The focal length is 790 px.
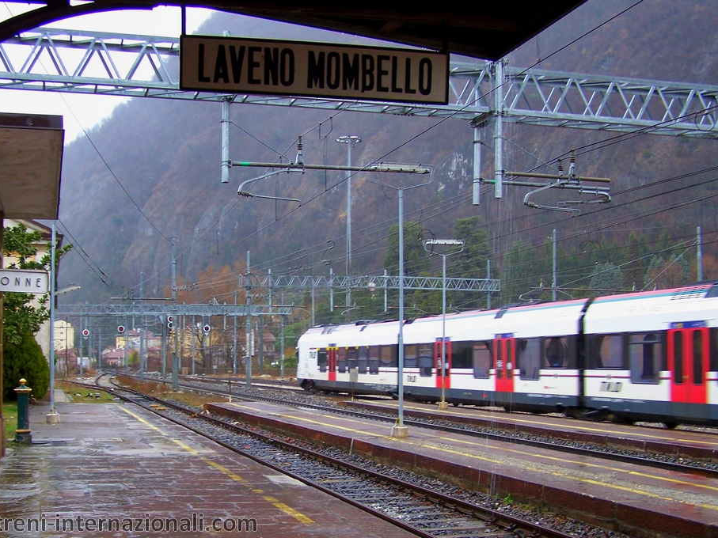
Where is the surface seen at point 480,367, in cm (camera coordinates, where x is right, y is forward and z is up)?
(400, 2582, -323)

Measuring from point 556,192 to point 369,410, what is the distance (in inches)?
1817

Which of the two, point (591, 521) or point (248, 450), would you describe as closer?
point (591, 521)

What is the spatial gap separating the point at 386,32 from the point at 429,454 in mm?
8518

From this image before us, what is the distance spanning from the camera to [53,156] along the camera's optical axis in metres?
10.6

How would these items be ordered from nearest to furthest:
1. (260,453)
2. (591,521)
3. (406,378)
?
(591,521) → (260,453) → (406,378)

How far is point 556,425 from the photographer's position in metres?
19.8

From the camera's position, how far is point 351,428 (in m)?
20.0

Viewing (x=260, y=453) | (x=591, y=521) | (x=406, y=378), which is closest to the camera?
(x=591, y=521)

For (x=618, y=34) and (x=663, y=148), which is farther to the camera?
(x=618, y=34)

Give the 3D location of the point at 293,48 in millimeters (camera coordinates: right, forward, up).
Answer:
(-531, 6389, 1783)

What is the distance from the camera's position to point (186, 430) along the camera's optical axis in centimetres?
2171

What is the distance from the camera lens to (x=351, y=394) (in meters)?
37.3

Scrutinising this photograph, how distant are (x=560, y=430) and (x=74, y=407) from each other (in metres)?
19.8

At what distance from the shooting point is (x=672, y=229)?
154ft

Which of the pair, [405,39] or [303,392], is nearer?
[405,39]

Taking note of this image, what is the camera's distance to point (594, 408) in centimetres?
2073

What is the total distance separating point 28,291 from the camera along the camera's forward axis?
37.6ft

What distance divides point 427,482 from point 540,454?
10.4 ft

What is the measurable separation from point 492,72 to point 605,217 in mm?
37649

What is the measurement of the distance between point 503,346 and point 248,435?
8588mm

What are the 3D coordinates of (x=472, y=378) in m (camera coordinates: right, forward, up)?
(3.81, 26.48, -3.68)

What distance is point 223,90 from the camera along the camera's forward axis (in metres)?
6.26
